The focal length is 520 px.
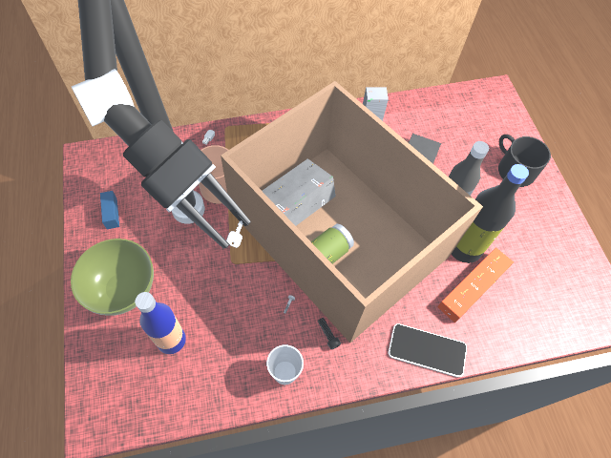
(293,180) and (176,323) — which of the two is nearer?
(176,323)

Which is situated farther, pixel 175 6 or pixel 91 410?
pixel 175 6

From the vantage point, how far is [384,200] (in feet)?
3.974

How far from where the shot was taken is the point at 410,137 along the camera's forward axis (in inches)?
51.59

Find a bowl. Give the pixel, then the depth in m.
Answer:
(112, 277), 1.101 m

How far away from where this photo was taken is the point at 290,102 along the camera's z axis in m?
1.696

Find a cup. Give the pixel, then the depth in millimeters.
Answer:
(284,364), 1030 millimeters

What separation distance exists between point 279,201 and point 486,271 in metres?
0.462

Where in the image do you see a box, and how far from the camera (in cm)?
(302, 191), 112.5 cm

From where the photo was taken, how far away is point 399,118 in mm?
1338

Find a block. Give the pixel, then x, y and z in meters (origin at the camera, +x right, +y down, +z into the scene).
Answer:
(109, 210), at (-0.438, -0.042, 1.140)

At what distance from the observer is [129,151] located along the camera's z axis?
2.239ft

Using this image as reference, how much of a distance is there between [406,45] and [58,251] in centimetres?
153.3

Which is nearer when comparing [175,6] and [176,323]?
[176,323]

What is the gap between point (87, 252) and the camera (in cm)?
105.5

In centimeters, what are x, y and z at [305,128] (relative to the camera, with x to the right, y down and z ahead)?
(0.1, -22.0, 113.1)

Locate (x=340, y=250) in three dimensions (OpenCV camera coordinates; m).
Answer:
(0.073, 0.045, 1.092)

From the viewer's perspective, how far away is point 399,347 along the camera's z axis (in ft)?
3.446

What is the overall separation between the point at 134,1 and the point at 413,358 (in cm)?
105.0

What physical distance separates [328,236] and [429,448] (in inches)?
41.98

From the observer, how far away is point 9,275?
200.5 centimetres
